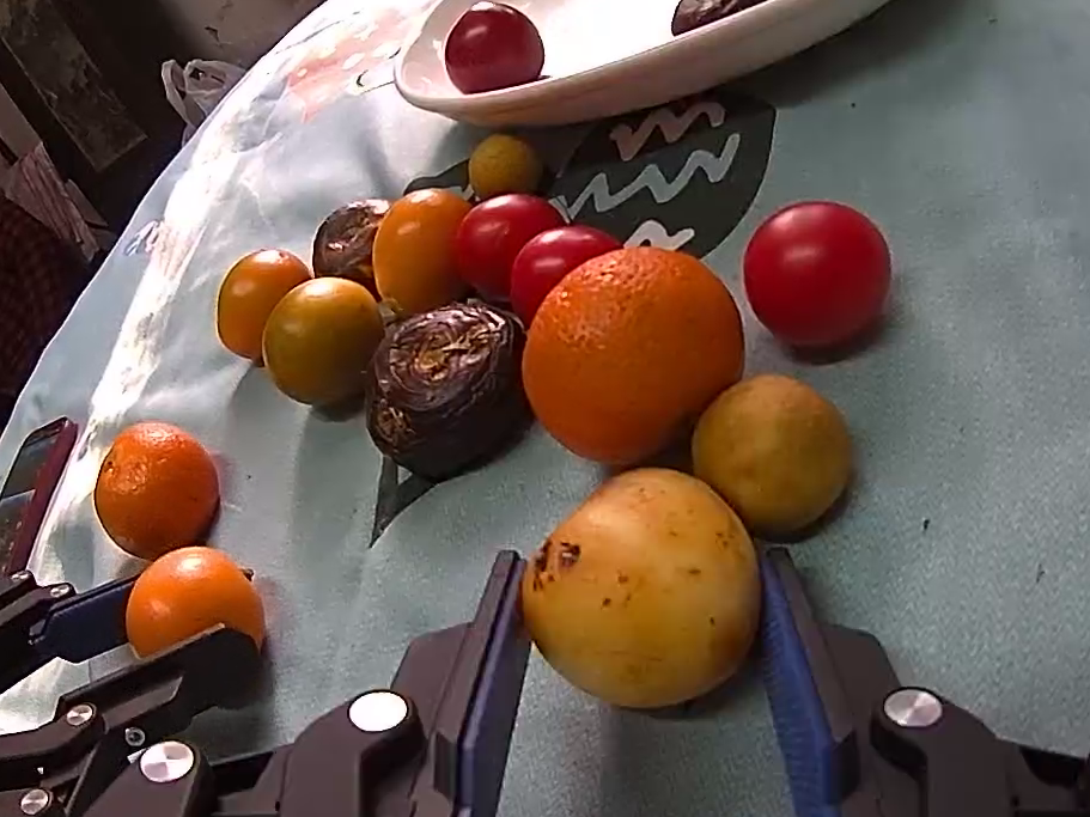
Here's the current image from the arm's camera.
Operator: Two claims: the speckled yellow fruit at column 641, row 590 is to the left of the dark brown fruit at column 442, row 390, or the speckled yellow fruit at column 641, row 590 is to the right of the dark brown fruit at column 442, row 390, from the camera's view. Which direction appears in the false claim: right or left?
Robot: left
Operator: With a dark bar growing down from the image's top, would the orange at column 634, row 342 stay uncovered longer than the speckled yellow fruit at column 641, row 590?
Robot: no
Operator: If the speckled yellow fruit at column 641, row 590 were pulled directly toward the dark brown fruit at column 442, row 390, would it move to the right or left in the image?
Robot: left
